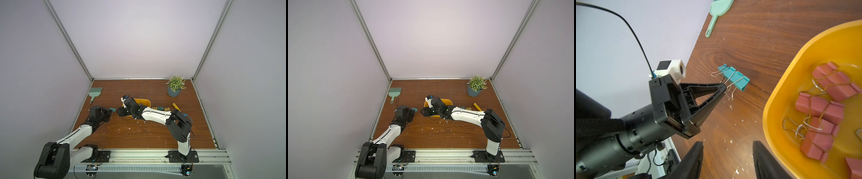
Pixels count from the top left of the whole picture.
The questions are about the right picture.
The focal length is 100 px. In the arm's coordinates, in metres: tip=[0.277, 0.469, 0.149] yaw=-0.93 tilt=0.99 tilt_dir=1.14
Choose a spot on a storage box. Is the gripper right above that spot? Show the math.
Storage box: pixel (777, 100)
Where the gripper would land: (763, 139)
Error right in the image ≈ 0.042 m
Error up in the image ≈ 0.053 m
Image right, in the arm's axes = (cos(yaw), sin(yaw)) = (cos(-0.93), sin(-0.93)) = (0.598, -0.802)
Image up, in the arm's axes = (-sin(yaw), cos(yaw)) = (0.802, 0.598)
Move = error right × image right + error up × image up = 0.042 × (0.598, -0.802) + 0.053 × (0.802, 0.598) = (0.068, -0.002) m
Target = tip + move = (0.277, 0.469) + (0.068, -0.002) = (0.345, 0.467) m
Distance to move = √(0.068² + (-0.002)²) = 0.068 m
Lined up (within 0.02 m)? 0.068 ≥ 0.02, so no
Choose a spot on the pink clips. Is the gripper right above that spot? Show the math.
Pink clips: pixel (823, 108)
Where the gripper would land: (763, 139)
Error right in the image ≈ 0.094 m
Error up in the image ≈ 0.043 m
Image right, in the arm's axes = (cos(yaw), sin(yaw)) = (cos(-0.93), sin(-0.93)) = (0.598, -0.802)
Image up, in the arm's axes = (-sin(yaw), cos(yaw)) = (0.802, 0.598)
Move = error right × image right + error up × image up = 0.094 × (0.598, -0.802) + 0.043 × (0.802, 0.598) = (0.091, -0.050) m
Target = tip + move = (0.277, 0.469) + (0.091, -0.050) = (0.368, 0.419) m
Distance to move = √(0.091² + (-0.050)²) = 0.104 m
Lined up (within 0.02 m)? 0.104 ≥ 0.02, so no
